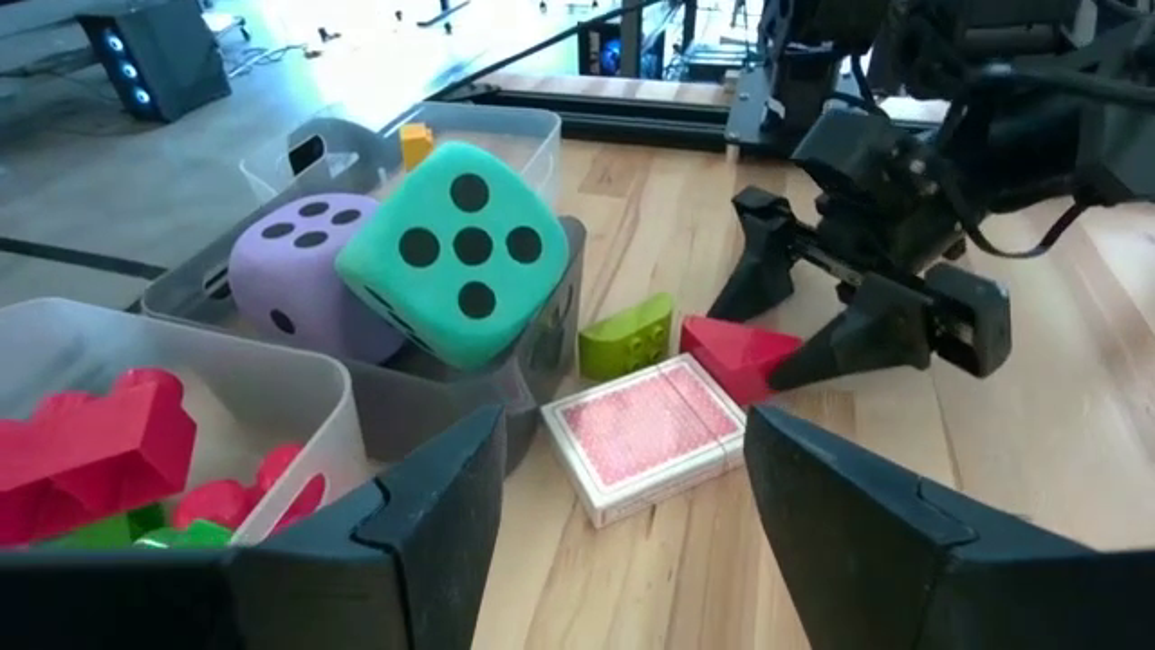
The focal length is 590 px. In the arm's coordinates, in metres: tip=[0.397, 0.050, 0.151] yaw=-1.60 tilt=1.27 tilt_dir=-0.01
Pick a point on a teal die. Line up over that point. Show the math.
Teal die: pixel (464, 230)
Spot straight below the gripper: below the picture
Gap right in the picture ≈ -0.061 m
Gap up in the picture ≈ 0.142 m
Picture right, in the arm's axes = (cos(yaw), sin(yaw)) = (cos(-1.60), sin(-1.60)) = (-0.029, -1.000)
Picture up, in the arm's axes = (-sin(yaw), cos(yaw)) = (1.000, -0.029)
Move = gap right × picture right + gap up × picture up = -0.061 × (-0.029, -1.000) + 0.142 × (1.000, -0.029) = (0.144, 0.057) m
Goal = tip + move = (0.397, 0.050) + (0.144, 0.057) = (0.541, 0.107) m
Distance to move = √(0.144² + 0.057²) = 0.155 m
Lined up already (within 0.02 m)? 0.155 ≥ 0.02, so no
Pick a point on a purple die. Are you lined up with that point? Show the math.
Purple die: pixel (300, 266)
Spot straight below the gripper: below the picture
Gap right in the picture ≈ -0.153 m
Gap up in the picture ≈ 0.173 m
Picture right, in the arm's axes = (cos(yaw), sin(yaw)) = (cos(-1.60), sin(-1.60)) = (-0.029, -1.000)
Picture up, in the arm's axes = (-sin(yaw), cos(yaw)) = (1.000, -0.029)
Move = gap right × picture right + gap up × picture up = -0.153 × (-0.029, -1.000) + 0.173 × (1.000, -0.029) = (0.177, 0.148) m
Goal = tip + move = (0.397, 0.050) + (0.177, 0.148) = (0.574, 0.198) m
Distance to move = √(0.177² + 0.148²) = 0.231 m
Lined up (within 0.02 m)? 0.231 ≥ 0.02, so no
